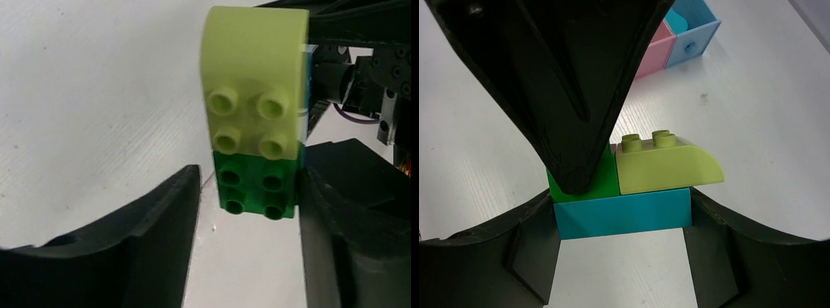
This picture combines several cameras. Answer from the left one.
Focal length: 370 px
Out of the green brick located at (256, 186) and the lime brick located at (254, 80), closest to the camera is the lime brick.
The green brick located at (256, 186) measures three centimetres across.
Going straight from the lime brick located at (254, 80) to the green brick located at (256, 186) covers four centimetres.
